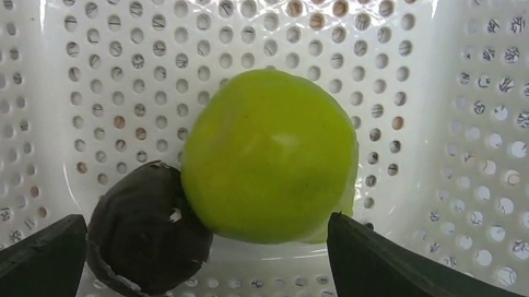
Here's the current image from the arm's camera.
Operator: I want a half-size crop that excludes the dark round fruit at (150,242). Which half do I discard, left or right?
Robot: left
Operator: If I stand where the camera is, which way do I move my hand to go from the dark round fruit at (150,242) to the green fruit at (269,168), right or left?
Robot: right
